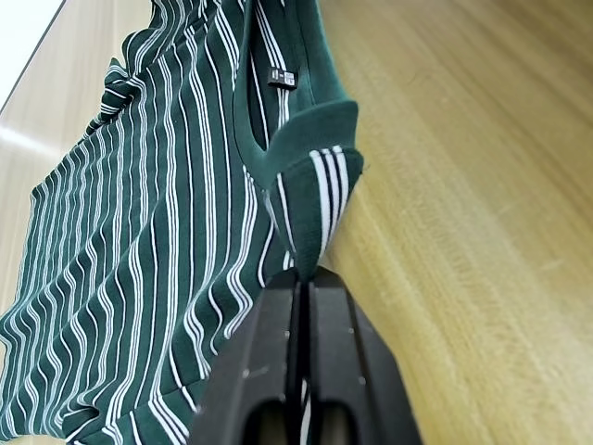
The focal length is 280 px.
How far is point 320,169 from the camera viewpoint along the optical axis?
0.087 m

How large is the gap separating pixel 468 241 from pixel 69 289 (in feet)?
1.081

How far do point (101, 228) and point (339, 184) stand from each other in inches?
9.87

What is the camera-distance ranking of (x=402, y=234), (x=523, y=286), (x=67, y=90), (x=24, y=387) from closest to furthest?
(x=523, y=286), (x=402, y=234), (x=24, y=387), (x=67, y=90)

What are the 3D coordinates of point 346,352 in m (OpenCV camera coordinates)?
(0.010, 0.024, 0.060)

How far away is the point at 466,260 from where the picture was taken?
10.0 cm

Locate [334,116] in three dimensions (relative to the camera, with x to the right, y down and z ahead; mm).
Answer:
(11, -42, 95)

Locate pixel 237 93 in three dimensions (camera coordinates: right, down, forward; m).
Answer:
(-0.039, -0.092, 0.174)

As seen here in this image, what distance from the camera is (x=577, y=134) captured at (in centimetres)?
9.2

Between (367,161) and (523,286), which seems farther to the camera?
(367,161)

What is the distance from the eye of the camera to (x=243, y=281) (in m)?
0.129

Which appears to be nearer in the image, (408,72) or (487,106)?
(487,106)

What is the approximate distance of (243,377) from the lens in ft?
0.186

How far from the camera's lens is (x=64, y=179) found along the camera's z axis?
1.129 ft

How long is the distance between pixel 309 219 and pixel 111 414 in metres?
0.184

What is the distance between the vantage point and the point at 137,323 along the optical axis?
0.193 metres

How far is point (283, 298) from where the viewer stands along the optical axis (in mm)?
74

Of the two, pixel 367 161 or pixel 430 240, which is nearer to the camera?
pixel 430 240

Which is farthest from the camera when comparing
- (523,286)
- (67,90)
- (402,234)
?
(67,90)

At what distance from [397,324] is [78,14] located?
30.68 inches

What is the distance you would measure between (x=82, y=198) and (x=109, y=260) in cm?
10.6

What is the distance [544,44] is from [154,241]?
0.233 m

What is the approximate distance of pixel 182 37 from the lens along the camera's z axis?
0.247 m
